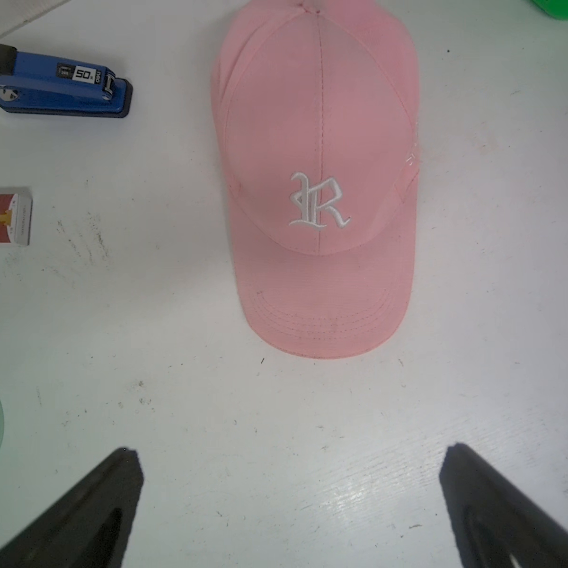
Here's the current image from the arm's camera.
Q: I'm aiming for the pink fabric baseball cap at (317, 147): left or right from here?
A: Right
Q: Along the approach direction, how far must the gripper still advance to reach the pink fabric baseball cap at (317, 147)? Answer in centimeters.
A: 14.9 centimeters
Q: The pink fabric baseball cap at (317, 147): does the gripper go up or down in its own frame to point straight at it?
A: Up
